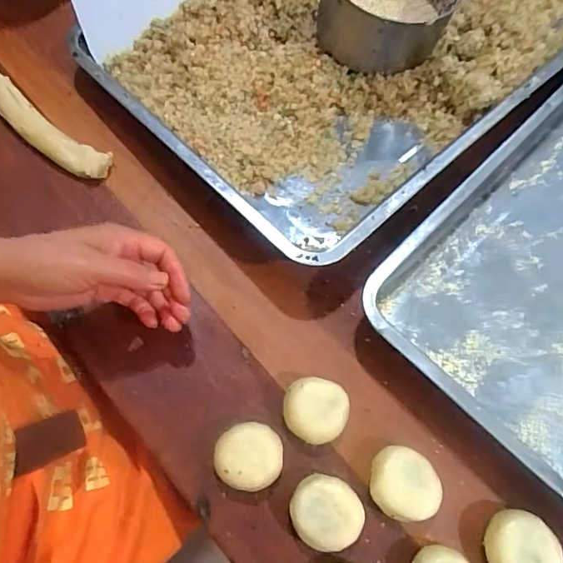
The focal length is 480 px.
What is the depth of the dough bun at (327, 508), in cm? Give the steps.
Edge pixels: (326, 474), (326, 553)
Actual size: about 6.2 cm
Apparent size = 553 - 474 = 79 px
Depth = focal length * actual size / apparent size = 480 * 6.2 / 79 = 37.7 cm
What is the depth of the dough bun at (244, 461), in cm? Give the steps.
Edge pixels: (248, 421), (248, 492)
Actual size: about 5.9 cm
Apparent size = 492 - 421 = 71 px
Depth = focal length * actual size / apparent size = 480 * 5.9 / 71 = 39.9 cm
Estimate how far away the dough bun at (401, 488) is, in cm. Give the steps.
Edge pixels: (405, 446), (406, 522)
Actual size: about 6.2 cm
Apparent size = sqrt((406 - 405)^2 + (522 - 446)^2) = 76 px
Depth = focal length * actual size / apparent size = 480 * 6.2 / 76 = 39.2 cm
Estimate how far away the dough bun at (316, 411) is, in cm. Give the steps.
Edge pixels: (314, 376), (314, 445)
Actual size: about 5.9 cm
Apparent size = 445 - 376 = 69 px
Depth = focal length * actual size / apparent size = 480 * 5.9 / 69 = 41.0 cm
